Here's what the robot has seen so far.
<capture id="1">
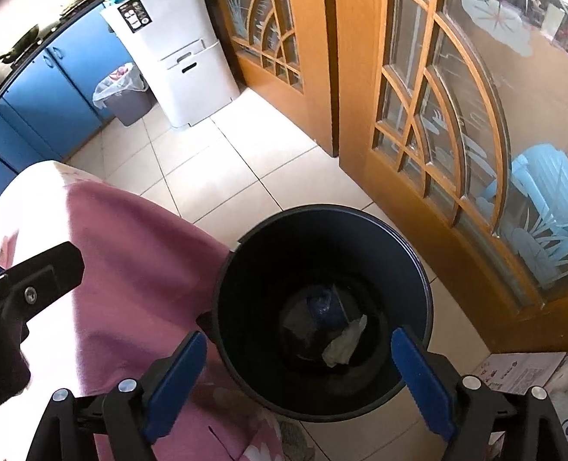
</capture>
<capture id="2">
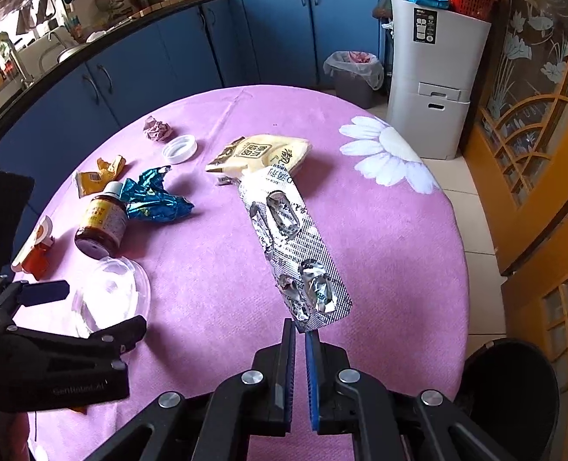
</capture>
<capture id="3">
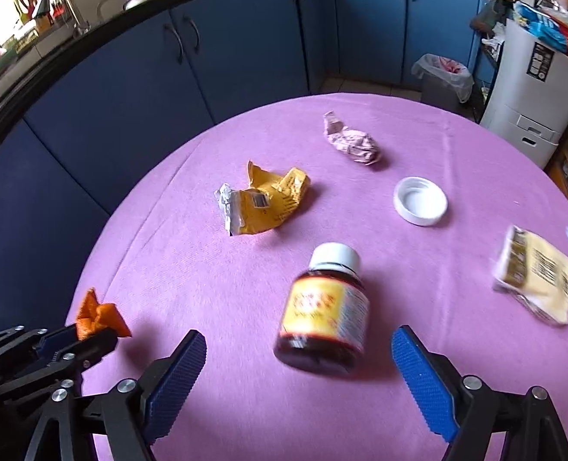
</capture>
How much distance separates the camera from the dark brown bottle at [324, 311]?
Looking through the camera, the dark brown bottle at [324, 311] is about 11.3 cm away.
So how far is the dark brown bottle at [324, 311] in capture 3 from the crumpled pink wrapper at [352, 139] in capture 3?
Measured in 3D, the distance from the dark brown bottle at [324, 311] in capture 3 to the crumpled pink wrapper at [352, 139] in capture 3 is 15.0 cm.
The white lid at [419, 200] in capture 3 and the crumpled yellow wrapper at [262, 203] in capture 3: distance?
The white lid at [419, 200] in capture 3 and the crumpled yellow wrapper at [262, 203] in capture 3 are 11.6 cm apart.
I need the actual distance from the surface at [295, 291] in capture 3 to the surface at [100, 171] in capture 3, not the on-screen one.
The Euclidean distance from the surface at [295, 291] in capture 3 to the surface at [100, 171] in capture 3 measures 45.2 cm.
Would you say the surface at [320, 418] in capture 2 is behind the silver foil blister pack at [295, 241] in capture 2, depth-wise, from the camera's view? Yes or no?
No
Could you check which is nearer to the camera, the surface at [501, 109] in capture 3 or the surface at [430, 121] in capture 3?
Of the surface at [501, 109] in capture 3 and the surface at [430, 121] in capture 3, nearest the camera position is the surface at [430, 121] in capture 3.
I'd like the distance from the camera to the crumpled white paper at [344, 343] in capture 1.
The camera depth at the crumpled white paper at [344, 343] in capture 1 is 40.4 cm.
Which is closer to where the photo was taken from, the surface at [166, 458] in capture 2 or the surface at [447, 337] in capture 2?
In the comparison between the surface at [166, 458] in capture 2 and the surface at [447, 337] in capture 2, the closer to the camera is the surface at [166, 458] in capture 2.
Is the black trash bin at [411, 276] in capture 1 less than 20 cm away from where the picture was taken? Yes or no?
No
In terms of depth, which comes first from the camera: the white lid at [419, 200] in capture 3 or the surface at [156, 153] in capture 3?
Of the surface at [156, 153] in capture 3 and the white lid at [419, 200] in capture 3, the one nearer the lens is the white lid at [419, 200] in capture 3.
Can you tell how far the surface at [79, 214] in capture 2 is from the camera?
The image puts the surface at [79, 214] in capture 2 at a depth of 25.7 cm.
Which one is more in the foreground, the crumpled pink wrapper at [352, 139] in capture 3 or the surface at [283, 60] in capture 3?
Comparing how far the crumpled pink wrapper at [352, 139] in capture 3 and the surface at [283, 60] in capture 3 are from the camera, the nearer is the crumpled pink wrapper at [352, 139] in capture 3.
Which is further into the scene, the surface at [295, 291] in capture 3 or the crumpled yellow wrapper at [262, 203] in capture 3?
Checking the surface at [295, 291] in capture 3 against the crumpled yellow wrapper at [262, 203] in capture 3, the farther from the camera turns out to be the crumpled yellow wrapper at [262, 203] in capture 3.
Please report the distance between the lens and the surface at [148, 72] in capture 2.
Along the camera's viewing axis, the surface at [148, 72] in capture 2 is 72.0 cm out.
